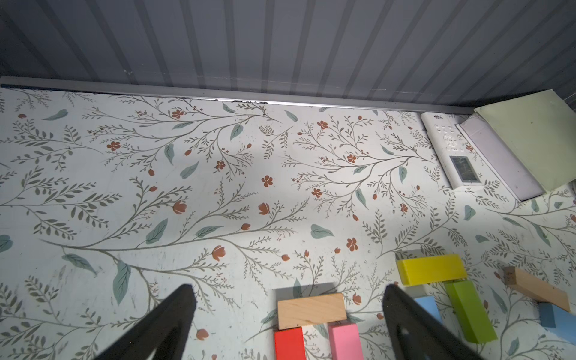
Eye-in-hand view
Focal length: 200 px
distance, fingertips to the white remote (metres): 0.420
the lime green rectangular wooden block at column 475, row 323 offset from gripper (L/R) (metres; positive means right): 0.225
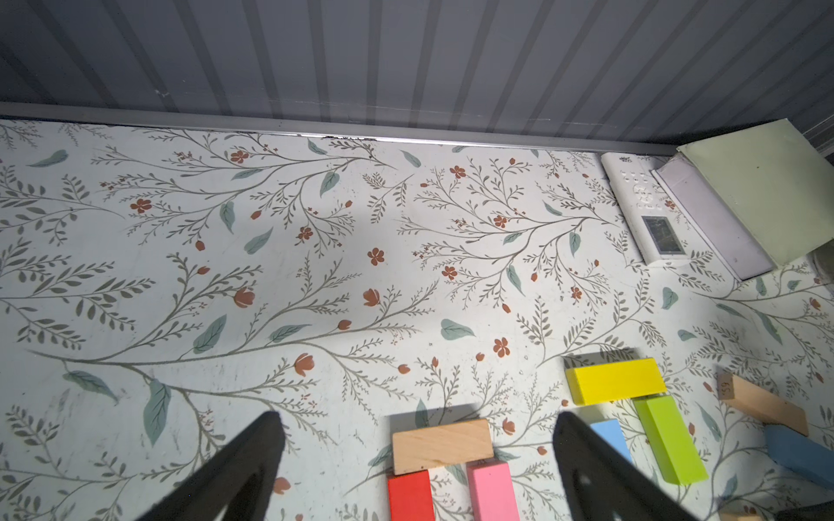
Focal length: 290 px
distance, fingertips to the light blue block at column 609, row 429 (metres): 0.233
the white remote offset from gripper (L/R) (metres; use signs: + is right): 0.285
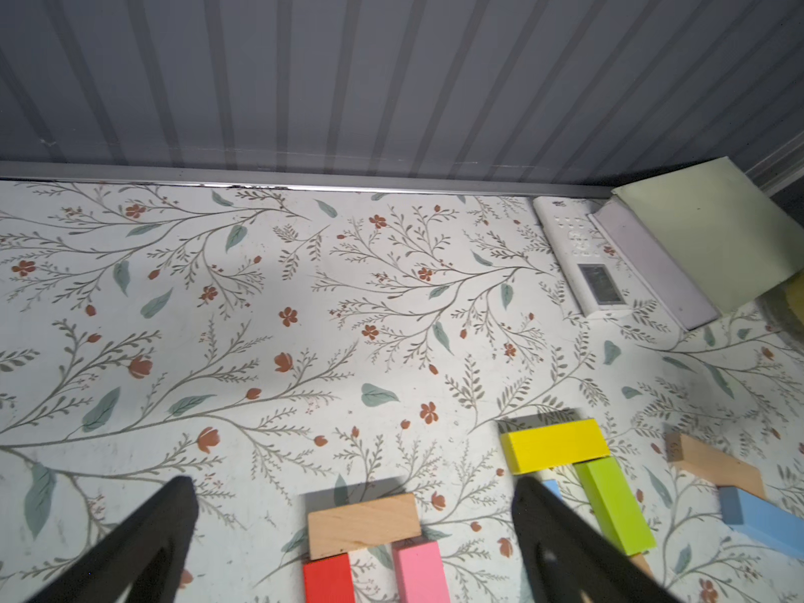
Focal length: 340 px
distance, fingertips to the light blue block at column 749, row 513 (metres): 0.399
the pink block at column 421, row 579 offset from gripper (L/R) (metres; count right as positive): 0.044
